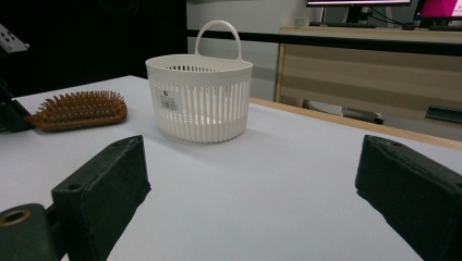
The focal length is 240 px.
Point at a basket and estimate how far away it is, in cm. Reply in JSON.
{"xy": [199, 92], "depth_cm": 29.4}
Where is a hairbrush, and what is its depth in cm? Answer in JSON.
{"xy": [78, 110], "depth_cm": 38.1}
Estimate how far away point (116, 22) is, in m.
1.427
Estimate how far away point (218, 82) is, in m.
0.287
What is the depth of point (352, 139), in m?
0.349
